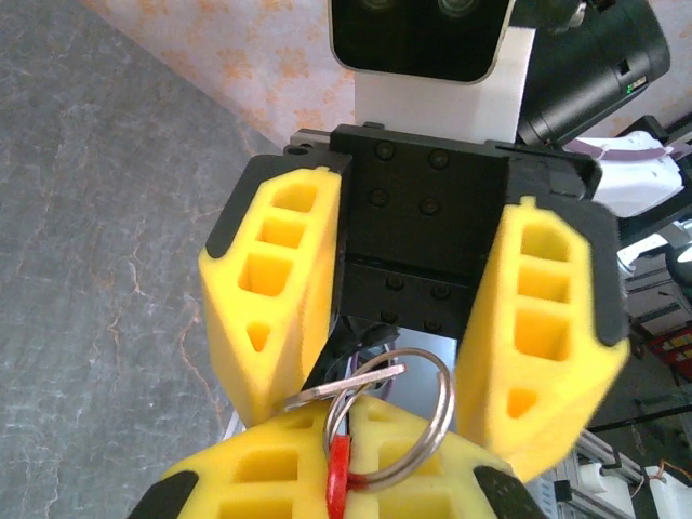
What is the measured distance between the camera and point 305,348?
0.10 meters

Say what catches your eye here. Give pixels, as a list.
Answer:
- key (346, 384)

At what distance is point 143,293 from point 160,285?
0.79 inches

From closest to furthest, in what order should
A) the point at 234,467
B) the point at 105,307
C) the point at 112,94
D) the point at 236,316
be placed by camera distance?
the point at 234,467 < the point at 236,316 < the point at 105,307 < the point at 112,94

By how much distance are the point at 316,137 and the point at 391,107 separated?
2.8 centimetres

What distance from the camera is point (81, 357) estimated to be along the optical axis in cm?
36.8

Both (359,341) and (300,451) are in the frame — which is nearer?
(300,451)

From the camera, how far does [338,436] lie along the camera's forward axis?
7.0 cm

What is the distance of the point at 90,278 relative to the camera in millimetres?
404

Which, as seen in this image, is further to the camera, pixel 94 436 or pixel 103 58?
pixel 103 58

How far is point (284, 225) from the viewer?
10.2cm

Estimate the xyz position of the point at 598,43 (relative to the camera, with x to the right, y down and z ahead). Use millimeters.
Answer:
(98, -82, 160)

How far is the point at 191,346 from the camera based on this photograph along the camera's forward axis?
432 millimetres

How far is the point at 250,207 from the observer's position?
0.342 feet

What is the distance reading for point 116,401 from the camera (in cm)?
36.8

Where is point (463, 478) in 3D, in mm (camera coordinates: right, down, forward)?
(17, 31, 60)

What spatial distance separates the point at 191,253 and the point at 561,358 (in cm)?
45.5

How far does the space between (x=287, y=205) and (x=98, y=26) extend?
0.63m
